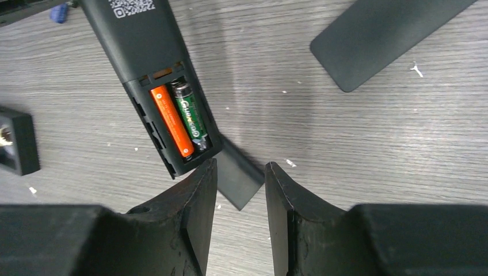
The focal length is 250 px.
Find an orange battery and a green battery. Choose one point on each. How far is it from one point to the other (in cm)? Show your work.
Orange battery: at (161, 97), depth: about 13.1 cm
Green battery: at (180, 86), depth: about 13.4 cm
Offset across the image: about 1.1 cm
Depth offset = 13.4 - 13.1 = 0.3 cm
Straight-line distance = sqrt(offset across the image^2 + depth offset^2) = sqrt(1.1^2 + 0.3^2) = 1.1 cm
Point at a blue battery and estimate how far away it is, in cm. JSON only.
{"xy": [58, 14], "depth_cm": 21.5}
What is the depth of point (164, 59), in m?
0.127
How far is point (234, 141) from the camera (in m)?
0.194
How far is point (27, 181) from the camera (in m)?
0.315
